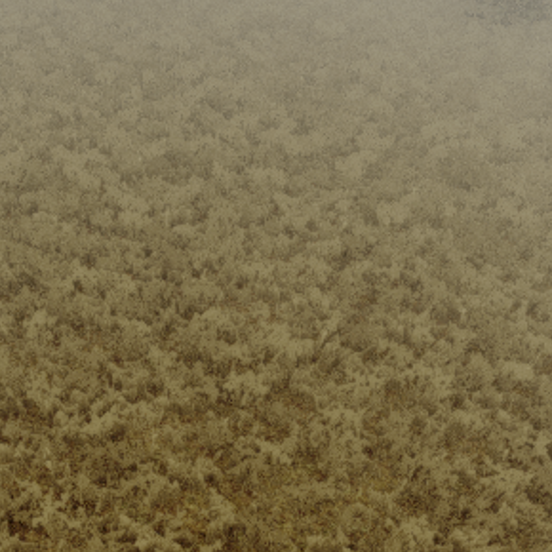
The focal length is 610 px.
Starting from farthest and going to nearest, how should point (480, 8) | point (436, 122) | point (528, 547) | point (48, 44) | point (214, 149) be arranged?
point (480, 8)
point (48, 44)
point (436, 122)
point (214, 149)
point (528, 547)

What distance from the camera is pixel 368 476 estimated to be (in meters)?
8.02

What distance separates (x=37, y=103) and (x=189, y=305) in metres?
8.10

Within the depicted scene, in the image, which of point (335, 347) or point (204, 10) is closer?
point (335, 347)

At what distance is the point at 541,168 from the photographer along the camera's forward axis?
15.1 metres

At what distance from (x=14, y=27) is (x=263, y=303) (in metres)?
13.7

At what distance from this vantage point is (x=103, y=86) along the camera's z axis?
16.5 metres

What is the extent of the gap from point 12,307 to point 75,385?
1.97 m

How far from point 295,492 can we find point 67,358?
400 centimetres

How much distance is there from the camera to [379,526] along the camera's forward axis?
6929 millimetres

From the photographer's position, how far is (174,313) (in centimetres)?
953

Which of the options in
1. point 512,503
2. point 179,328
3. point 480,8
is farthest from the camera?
point 480,8

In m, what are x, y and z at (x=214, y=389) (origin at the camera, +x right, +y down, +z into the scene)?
(-0.83, 1.52, 7.97)

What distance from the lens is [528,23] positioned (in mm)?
23921

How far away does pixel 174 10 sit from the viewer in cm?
2079

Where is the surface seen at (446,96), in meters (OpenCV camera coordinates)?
(4.37, -4.61, 18.71)

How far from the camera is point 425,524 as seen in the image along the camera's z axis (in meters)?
6.82

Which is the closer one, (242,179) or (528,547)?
(528,547)

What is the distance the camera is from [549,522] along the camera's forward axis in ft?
24.8

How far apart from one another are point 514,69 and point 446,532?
16391 millimetres

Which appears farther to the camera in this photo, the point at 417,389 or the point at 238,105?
the point at 238,105

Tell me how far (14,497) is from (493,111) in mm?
15705

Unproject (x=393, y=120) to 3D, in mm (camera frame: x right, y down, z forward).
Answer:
(2656, -3575, 16467)
